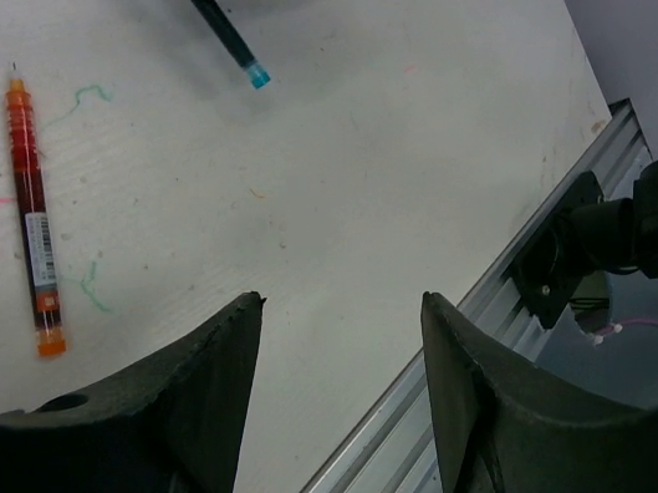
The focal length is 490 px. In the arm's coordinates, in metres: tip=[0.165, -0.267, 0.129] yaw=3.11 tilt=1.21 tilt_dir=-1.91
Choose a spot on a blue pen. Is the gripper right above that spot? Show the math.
Blue pen: at (213, 16)
Spot straight below the gripper: (200, 318)
Offset right in the image: about -0.023 m, ignoring height (the point only appears right of the landing spot because of the viewpoint)
Offset up in the image: about 0.139 m
Image right, in the arm's axes = (cos(yaw), sin(yaw)) = (cos(3.11), sin(3.11)) = (-1.000, 0.032)
Image up, in the arm's axes = (-sin(yaw), cos(yaw)) = (-0.032, -1.000)
Move = offset right * image right + offset up * image up = -0.023 * (-1.000, 0.032) + 0.139 * (-0.032, -1.000) = (0.019, -0.140) m
Target = tip + move = (0.165, -0.267) + (0.019, -0.140) = (0.184, -0.407) m
Length of the move = sqrt(0.019^2 + (-0.140)^2) = 0.141 m
Lined up (within 0.02 m)? 0.141 >= 0.02, so no
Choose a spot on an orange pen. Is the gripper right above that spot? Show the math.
Orange pen: at (39, 257)
Spot straight below the gripper: (200, 318)
Offset right in the image: about -0.073 m
Offset up in the image: about 0.021 m
Image right, in the arm's axes = (cos(yaw), sin(yaw)) = (cos(3.11), sin(3.11)) = (-1.000, 0.032)
Image up, in the arm's axes = (-sin(yaw), cos(yaw)) = (-0.032, -1.000)
Move = offset right * image right + offset up * image up = -0.073 * (-1.000, 0.032) + 0.021 * (-0.032, -1.000) = (0.072, -0.023) m
Target = tip + move = (0.165, -0.267) + (0.072, -0.023) = (0.237, -0.290) m
Length of the move = sqrt(0.072^2 + (-0.023)^2) = 0.076 m
Lined up (within 0.02 m)? 0.076 >= 0.02, so no
